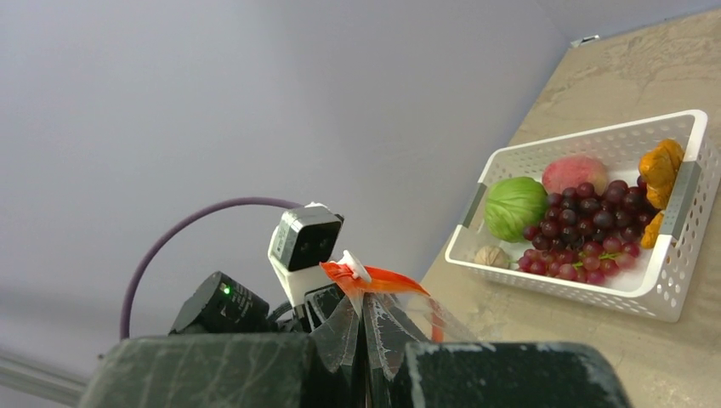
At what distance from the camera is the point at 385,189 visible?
0.71 meters

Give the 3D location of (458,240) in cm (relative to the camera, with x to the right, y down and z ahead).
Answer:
(14.4, 5.0, 58.0)

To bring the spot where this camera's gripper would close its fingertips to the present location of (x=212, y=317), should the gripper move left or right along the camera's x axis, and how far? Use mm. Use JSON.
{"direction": "left", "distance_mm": 119}

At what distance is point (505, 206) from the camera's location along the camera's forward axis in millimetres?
526

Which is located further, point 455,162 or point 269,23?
point 455,162

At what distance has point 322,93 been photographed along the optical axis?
64.9 centimetres

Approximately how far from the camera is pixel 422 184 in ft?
2.41

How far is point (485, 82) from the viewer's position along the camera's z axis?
0.73 meters

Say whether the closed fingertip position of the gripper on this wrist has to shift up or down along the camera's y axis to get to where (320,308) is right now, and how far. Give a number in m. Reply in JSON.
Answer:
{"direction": "down", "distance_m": 0.035}

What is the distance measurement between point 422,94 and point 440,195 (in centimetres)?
20.2

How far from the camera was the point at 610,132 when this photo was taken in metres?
0.45

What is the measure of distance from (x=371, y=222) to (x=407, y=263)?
4.77 inches

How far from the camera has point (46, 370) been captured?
597 millimetres

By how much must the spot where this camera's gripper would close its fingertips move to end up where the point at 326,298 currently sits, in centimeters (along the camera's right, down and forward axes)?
(-2.7, 2.9, 12.2)

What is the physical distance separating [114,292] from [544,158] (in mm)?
729

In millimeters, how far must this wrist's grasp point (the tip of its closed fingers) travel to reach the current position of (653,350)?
373

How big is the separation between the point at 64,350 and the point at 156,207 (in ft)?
0.93

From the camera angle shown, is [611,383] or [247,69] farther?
[247,69]

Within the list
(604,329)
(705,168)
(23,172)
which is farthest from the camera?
(23,172)

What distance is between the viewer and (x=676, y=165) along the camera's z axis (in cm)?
34.9

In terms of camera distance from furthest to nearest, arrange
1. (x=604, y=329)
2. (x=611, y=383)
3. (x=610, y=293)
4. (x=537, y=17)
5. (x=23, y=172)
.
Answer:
(x=537, y=17) → (x=23, y=172) → (x=604, y=329) → (x=610, y=293) → (x=611, y=383)

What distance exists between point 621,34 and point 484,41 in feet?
0.77

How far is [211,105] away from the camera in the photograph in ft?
1.97

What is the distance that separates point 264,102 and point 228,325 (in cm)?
43.5

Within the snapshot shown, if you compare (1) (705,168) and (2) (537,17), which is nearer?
(1) (705,168)

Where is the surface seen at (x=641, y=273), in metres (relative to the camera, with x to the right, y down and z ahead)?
(0.304, 0.072, 0.404)

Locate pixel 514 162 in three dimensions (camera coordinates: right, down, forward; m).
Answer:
(0.243, -0.075, 0.605)
